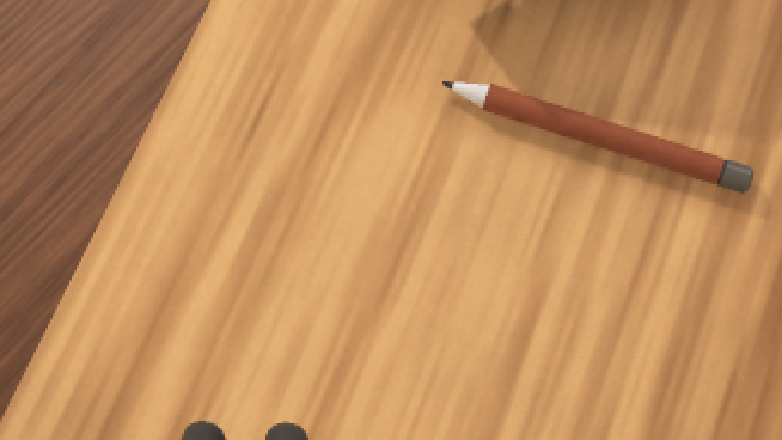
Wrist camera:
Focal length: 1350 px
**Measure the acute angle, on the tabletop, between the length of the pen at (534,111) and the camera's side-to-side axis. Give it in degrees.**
19

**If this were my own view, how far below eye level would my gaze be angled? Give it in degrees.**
73

